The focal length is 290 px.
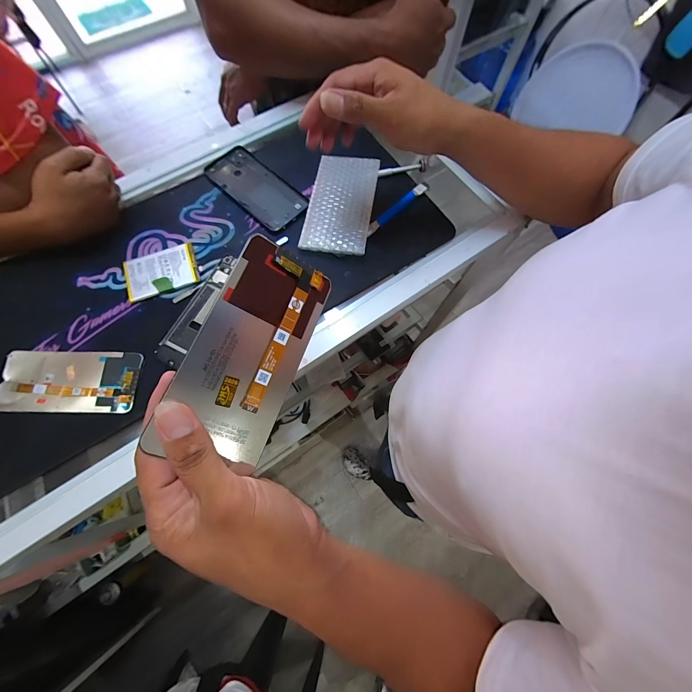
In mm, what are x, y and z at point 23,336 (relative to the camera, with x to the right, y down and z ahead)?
(-382, -11, 349)

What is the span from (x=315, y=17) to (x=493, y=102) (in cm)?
124.1

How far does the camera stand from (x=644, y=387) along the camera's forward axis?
0.14 m

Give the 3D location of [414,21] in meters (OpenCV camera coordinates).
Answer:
(0.094, -0.445, 0.403)

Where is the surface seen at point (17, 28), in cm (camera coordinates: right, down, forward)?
(-145.9, -141.1, 130.7)

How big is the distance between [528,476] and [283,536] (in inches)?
5.63

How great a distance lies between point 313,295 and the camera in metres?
0.23

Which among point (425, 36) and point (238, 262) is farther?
point (425, 36)

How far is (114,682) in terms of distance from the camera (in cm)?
106.4

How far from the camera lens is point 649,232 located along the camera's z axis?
0.596ft

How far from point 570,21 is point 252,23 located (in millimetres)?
2054

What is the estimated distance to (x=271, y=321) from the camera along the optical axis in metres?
0.21

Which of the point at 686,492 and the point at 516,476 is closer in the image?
the point at 686,492

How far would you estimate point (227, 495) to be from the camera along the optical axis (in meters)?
0.16

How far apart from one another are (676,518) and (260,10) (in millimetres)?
624

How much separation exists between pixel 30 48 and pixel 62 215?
198.1cm

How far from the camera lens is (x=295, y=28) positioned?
398 mm

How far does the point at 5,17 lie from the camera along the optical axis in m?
1.24

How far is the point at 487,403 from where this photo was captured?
0.20 metres

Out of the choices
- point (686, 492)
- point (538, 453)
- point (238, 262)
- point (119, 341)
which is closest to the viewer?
point (686, 492)

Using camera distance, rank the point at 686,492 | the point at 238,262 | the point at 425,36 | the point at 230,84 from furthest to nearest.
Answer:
1. the point at 230,84
2. the point at 425,36
3. the point at 238,262
4. the point at 686,492

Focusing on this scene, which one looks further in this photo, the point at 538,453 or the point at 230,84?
the point at 230,84

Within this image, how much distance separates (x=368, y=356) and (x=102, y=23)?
8.369ft
